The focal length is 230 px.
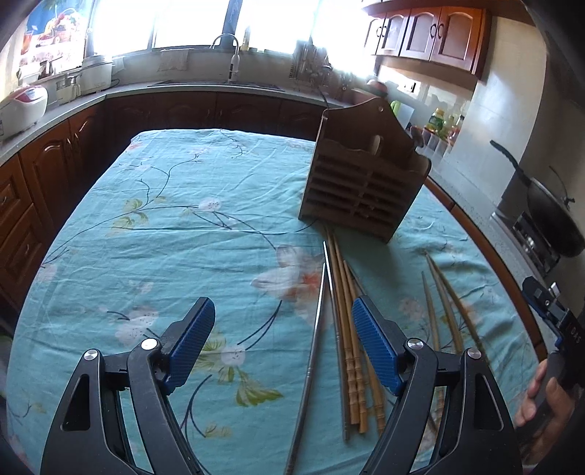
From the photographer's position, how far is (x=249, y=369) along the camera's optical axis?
151mm

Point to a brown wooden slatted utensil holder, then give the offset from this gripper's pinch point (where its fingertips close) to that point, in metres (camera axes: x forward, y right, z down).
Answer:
[360, 175], offset (0.117, 0.094, -0.110)

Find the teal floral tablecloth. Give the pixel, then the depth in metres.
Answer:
(183,205), 0.272 metres

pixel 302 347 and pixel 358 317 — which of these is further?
pixel 302 347

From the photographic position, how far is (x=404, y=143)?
0.26 m

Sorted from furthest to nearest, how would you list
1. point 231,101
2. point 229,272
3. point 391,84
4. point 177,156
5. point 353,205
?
1. point 391,84
2. point 231,101
3. point 177,156
4. point 353,205
5. point 229,272

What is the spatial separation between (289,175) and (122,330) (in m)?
0.34

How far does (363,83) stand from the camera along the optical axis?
52.27 inches

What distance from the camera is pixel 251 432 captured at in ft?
0.37

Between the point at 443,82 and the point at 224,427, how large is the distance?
1683 mm

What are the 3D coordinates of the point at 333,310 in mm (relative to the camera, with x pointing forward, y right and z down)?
(205, 50, 68)

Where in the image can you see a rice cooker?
(22, 110)

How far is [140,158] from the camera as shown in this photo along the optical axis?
34.6cm

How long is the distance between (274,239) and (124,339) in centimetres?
19.1

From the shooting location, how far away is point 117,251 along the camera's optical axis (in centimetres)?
19.7

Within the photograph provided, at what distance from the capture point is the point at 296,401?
137 mm

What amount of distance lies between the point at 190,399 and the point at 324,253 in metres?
0.21

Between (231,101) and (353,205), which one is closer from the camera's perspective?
(353,205)

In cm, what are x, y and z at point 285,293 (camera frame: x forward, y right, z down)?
(21.0, 0.3, 5.1)

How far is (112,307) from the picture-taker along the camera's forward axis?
0.505ft
